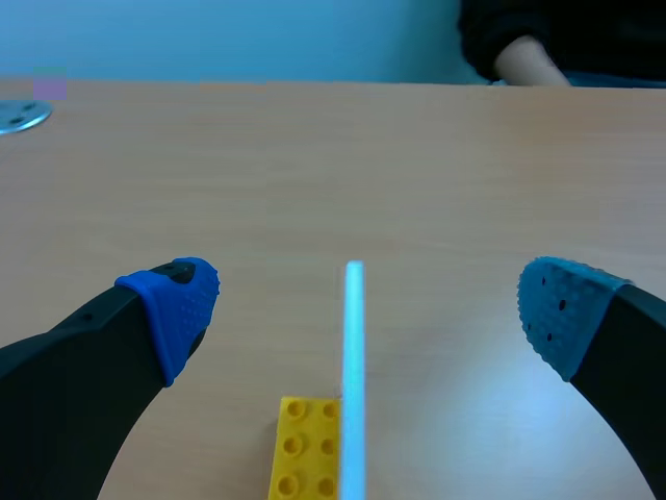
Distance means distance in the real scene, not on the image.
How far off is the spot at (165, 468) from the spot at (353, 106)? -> It's about 0.38m.
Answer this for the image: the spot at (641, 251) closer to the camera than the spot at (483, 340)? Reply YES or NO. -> NO
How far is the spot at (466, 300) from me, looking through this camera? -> 0.26m.
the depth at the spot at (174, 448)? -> 0.20m.
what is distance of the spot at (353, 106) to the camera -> Estimated at 0.44m.
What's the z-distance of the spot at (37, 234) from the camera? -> Around 0.30m.
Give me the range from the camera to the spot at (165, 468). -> It's 0.19m away.
